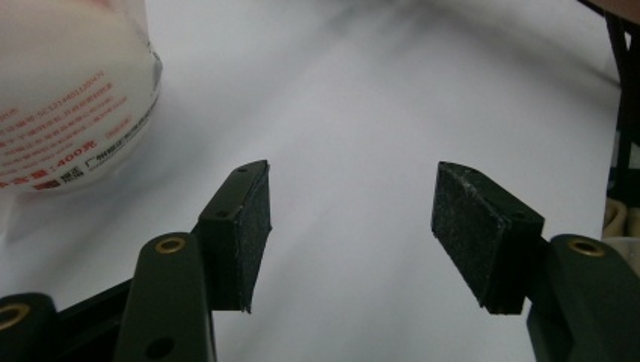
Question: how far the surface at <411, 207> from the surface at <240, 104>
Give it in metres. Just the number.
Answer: 0.128

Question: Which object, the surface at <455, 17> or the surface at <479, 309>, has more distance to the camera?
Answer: surface at <455, 17>

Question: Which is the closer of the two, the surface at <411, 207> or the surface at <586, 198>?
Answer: surface at <411, 207>

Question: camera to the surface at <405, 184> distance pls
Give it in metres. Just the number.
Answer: 0.218

